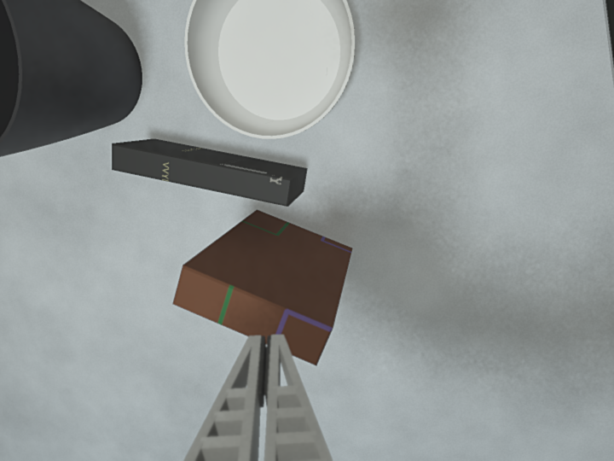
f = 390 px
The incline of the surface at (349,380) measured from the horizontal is 0°.
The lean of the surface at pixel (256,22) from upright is 90°.
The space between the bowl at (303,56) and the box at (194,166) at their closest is 0.6in.
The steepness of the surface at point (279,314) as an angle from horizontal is 1°.
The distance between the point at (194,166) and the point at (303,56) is 3.1in.
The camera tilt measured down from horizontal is 70°.
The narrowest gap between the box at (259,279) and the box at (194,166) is 0.7in.
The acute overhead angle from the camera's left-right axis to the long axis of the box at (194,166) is 9°.
